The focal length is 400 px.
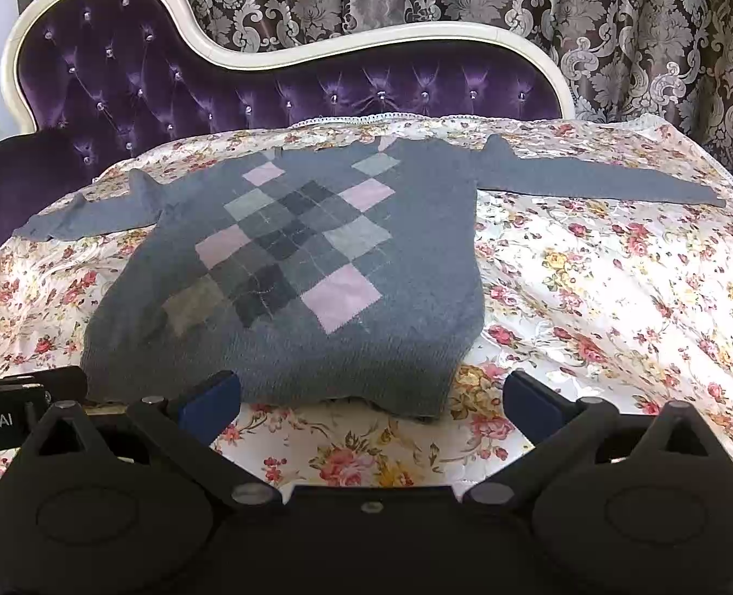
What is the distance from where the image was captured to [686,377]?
0.929 feet

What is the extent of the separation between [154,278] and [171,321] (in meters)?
0.078

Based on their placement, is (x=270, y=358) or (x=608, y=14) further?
(x=608, y=14)

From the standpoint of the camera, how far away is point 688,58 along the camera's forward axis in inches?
19.60

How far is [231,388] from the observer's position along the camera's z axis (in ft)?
0.395

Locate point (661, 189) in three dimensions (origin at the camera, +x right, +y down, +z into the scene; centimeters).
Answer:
(39.2, -14.0, 42.3)

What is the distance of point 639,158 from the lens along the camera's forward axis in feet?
1.704

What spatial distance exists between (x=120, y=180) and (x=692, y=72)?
1.144m

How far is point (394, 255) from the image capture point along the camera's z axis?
0.350 metres

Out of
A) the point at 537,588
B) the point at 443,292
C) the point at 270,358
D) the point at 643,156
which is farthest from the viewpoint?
the point at 643,156

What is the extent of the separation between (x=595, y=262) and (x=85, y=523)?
0.417 m

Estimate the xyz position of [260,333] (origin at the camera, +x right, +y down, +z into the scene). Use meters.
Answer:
(-0.075, 0.025, 0.278)

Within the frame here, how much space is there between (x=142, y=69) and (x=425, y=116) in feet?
2.021

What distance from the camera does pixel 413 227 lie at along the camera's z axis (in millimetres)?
388

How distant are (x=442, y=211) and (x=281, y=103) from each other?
519 mm

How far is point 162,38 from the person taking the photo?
2.161 feet

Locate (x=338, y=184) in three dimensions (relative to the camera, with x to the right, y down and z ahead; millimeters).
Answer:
(-35, -137, 478)

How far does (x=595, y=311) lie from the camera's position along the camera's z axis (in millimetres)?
333

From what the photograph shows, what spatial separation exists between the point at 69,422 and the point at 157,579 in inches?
2.03

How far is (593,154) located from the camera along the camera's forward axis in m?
0.528

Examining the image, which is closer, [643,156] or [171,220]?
[171,220]

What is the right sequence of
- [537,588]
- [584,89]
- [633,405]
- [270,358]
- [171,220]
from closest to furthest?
[537,588] < [633,405] < [270,358] < [171,220] < [584,89]

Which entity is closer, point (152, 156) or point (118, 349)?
point (118, 349)
